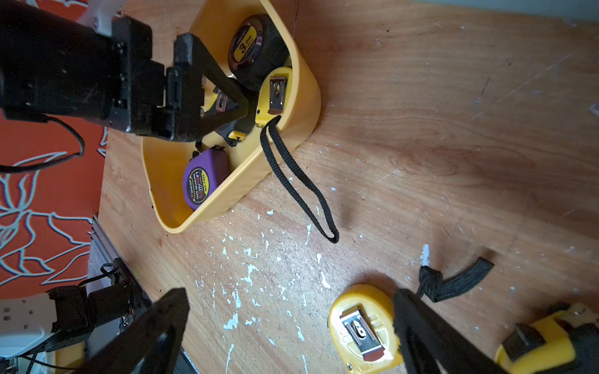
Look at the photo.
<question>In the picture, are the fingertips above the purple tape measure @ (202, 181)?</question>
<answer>no</answer>
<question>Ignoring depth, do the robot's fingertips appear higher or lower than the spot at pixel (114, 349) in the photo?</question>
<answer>higher</answer>
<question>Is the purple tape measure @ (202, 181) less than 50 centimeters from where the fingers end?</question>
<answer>yes</answer>
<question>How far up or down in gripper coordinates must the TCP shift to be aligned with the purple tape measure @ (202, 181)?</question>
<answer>2.7 centimeters down</answer>
